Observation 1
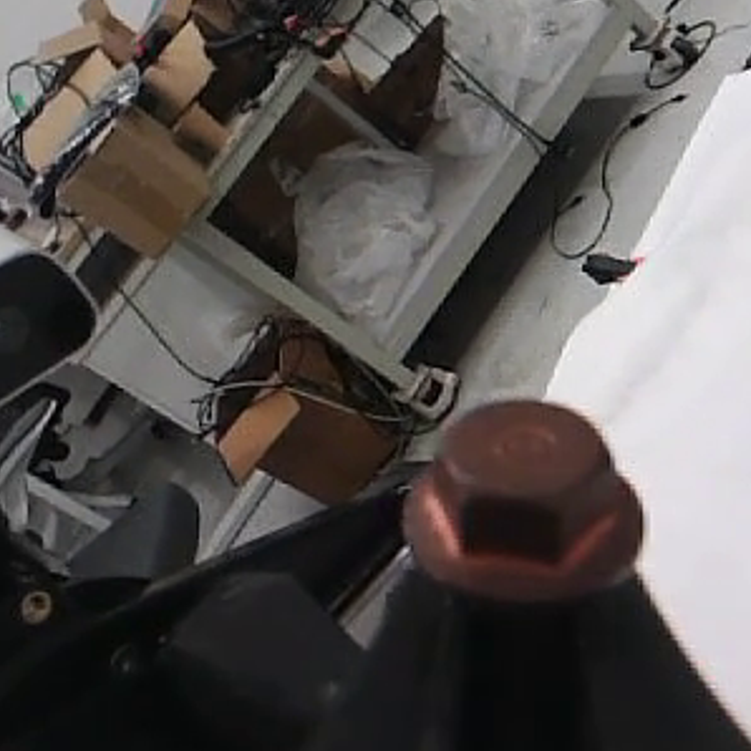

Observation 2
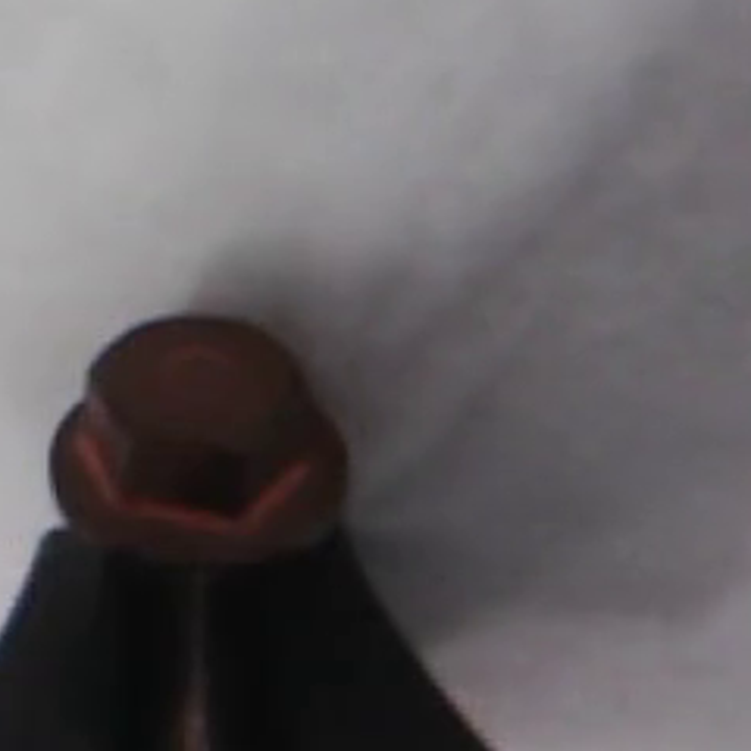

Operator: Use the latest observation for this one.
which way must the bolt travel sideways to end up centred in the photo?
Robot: right
